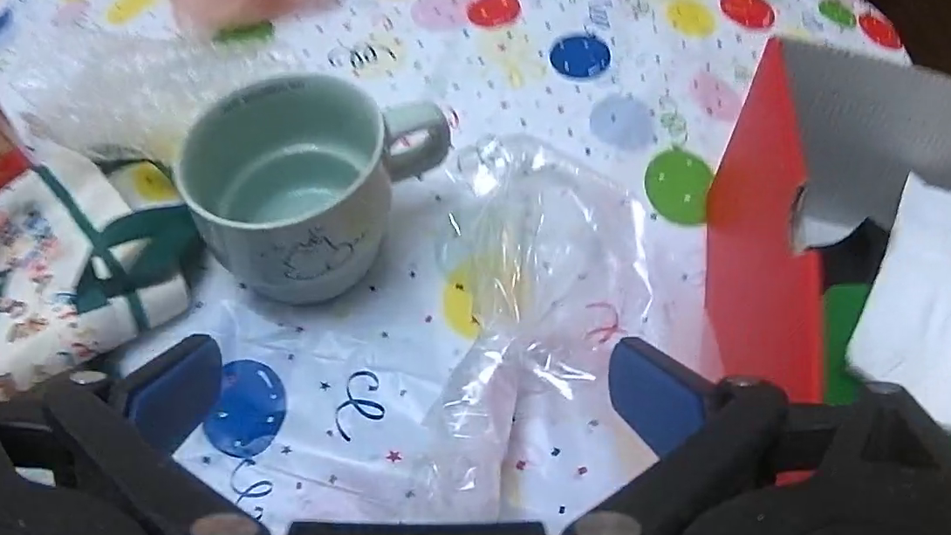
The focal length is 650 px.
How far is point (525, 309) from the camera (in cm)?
28.1
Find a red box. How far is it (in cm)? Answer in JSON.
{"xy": [765, 243], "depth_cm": 20.8}
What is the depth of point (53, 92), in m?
0.362
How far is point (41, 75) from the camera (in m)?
0.381
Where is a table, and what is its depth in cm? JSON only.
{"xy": [506, 63], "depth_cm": 39.2}
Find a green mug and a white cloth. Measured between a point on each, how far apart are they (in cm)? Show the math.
Green mug: pixel (294, 191), depth ≈ 31.2 cm
White cloth: pixel (948, 296), depth ≈ 19.5 cm
Gap in the image plane ≈ 27.7 cm
Depth gap = 31.2 - 19.5 = 11.7 cm
Total distance = √(gap in the image plane² + depth gap²) = √(27.7² + 11.7²) = 30.1 cm
